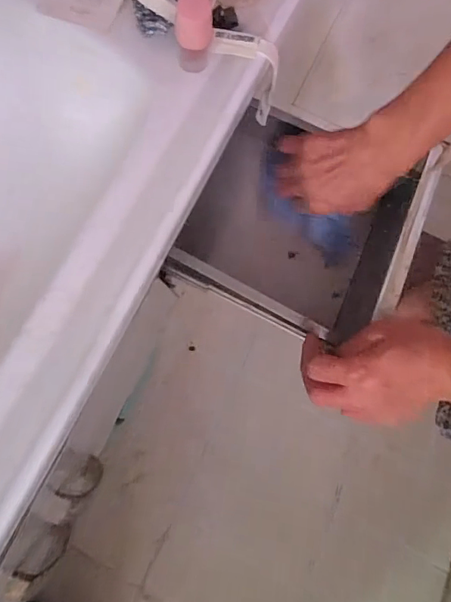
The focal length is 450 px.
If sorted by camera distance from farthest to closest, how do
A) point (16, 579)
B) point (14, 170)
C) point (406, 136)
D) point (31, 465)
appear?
point (16, 579), point (14, 170), point (406, 136), point (31, 465)

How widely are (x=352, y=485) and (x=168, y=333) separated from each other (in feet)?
1.610

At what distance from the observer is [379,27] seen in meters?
1.017

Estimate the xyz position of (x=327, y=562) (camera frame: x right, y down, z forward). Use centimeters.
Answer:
(20.4, 47.5, 106.5)

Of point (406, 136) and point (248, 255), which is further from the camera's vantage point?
point (248, 255)

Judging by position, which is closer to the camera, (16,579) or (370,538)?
(16,579)

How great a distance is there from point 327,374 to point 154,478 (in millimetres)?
771

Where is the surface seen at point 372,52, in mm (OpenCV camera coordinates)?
(386, -647, 1021)

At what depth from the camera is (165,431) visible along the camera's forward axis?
1.066 m

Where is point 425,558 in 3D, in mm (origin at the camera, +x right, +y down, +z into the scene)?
(393, 464, 1051)

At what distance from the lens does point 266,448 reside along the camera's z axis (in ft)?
3.490

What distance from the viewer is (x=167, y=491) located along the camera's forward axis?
1.081 metres

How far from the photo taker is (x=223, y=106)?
0.296 meters

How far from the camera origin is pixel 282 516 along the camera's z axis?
107.0cm

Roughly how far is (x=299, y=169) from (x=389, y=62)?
0.843m

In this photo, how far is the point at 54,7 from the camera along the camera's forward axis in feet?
0.994

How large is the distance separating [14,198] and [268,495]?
84.0cm

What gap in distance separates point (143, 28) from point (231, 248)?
292 millimetres

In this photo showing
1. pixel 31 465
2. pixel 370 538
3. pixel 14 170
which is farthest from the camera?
pixel 370 538

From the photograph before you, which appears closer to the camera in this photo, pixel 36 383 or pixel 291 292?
pixel 36 383

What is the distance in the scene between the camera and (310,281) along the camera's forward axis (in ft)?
1.751

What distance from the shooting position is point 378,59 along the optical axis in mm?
1020

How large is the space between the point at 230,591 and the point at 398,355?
0.870 meters
